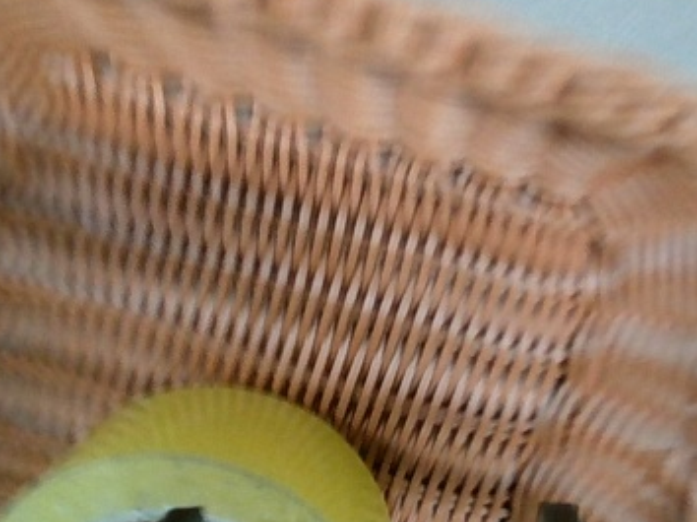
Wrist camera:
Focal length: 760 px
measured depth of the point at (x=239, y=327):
22.8 cm
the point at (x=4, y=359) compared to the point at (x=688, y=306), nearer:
the point at (x=688, y=306)
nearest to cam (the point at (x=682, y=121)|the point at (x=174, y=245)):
the point at (x=682, y=121)
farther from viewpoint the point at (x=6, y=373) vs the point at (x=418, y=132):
the point at (x=6, y=373)
